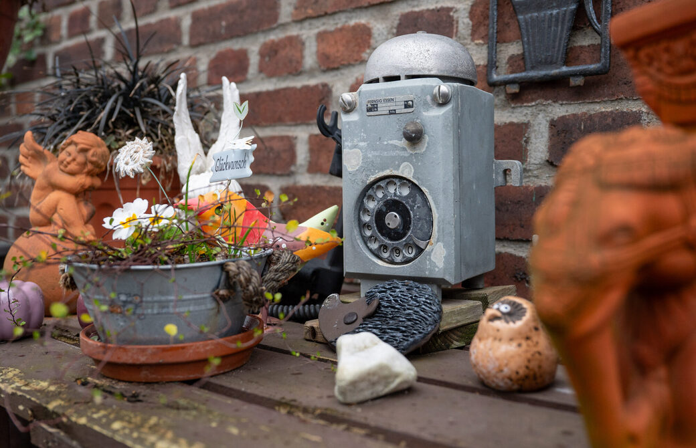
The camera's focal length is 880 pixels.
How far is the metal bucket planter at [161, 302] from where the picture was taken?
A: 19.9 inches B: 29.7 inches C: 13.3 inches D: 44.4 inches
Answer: B: 29.7 inches
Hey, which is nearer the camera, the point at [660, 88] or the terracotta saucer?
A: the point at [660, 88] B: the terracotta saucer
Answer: A: the point at [660, 88]
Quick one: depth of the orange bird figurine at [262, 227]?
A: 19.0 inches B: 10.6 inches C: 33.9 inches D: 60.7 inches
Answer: C: 33.9 inches
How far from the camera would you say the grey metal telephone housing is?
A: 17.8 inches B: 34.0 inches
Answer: B: 34.0 inches
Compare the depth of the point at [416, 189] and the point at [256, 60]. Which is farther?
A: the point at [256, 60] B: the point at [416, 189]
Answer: A: the point at [256, 60]
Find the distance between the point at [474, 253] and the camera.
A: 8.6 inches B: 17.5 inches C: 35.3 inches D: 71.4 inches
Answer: C: 35.3 inches
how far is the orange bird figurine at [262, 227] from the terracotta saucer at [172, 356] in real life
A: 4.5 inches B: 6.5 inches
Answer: B: 6.5 inches
